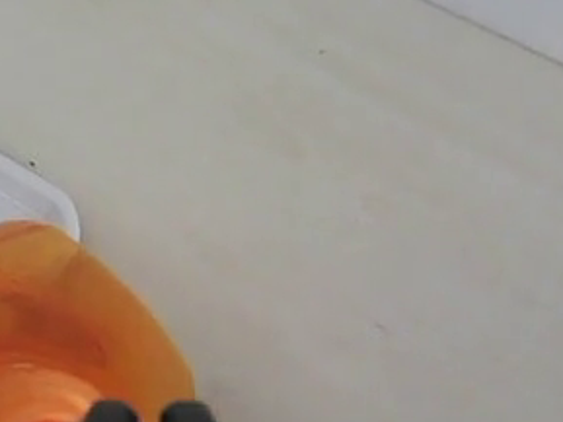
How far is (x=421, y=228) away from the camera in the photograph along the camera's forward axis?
41.0cm

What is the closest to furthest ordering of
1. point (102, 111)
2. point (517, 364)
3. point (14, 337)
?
point (14, 337), point (517, 364), point (102, 111)

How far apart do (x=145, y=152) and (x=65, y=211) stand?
47 mm

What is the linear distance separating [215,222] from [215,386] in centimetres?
7.4

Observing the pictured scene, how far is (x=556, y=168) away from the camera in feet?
1.372

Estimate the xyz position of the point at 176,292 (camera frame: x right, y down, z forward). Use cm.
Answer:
(-4.4, 3.5, 40.4)

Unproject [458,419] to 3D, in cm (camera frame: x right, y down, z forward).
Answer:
(6.5, 7.7, 37.0)

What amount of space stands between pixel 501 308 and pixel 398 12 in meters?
0.154

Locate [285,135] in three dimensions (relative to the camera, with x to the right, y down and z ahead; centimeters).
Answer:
(0.2, -3.4, 43.8)

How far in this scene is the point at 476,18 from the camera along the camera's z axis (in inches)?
18.23

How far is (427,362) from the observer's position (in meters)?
0.381

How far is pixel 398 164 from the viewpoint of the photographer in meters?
0.425

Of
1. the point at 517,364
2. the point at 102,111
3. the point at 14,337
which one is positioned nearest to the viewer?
the point at 14,337

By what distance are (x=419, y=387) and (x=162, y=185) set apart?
0.142 m

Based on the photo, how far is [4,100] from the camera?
0.459 metres

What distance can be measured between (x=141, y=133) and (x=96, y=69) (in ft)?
0.153

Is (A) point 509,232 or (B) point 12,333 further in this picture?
(A) point 509,232

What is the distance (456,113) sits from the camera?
0.435 metres

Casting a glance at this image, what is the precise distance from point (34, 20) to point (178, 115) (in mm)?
101

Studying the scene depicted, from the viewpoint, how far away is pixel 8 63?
0.470 m

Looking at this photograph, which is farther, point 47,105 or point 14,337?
point 47,105

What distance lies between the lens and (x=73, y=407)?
21.1 centimetres

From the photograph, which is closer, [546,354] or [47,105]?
[546,354]
